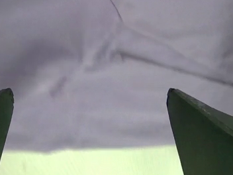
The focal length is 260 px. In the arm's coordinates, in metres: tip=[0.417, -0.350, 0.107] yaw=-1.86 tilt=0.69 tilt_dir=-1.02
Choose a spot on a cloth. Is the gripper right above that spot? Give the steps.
Cloth: at (45, 0)
Going straight down, the gripper lands at: (40, 50)
Gap right in the image ≈ 0.007 m
Gap up in the image ≈ 0.041 m
Image right, in the arm's axes = (cos(yaw), sin(yaw)) = (cos(-1.86), sin(-1.86)) = (-0.285, -0.958)
Image up, in the arm's axes = (-sin(yaw), cos(yaw)) = (0.958, -0.285)
Move = gap right × image right + gap up × image up = 0.007 × (-0.285, -0.958) + 0.041 × (0.958, -0.285) = (0.037, -0.018) m
New position = tip + move = (0.417, -0.350) + (0.037, -0.018) = (0.454, -0.368) m
Distance to move = √(0.037² + (-0.018)²) = 0.041 m
Lined up (within 0.02 m)? 0.041 ≥ 0.02, so no
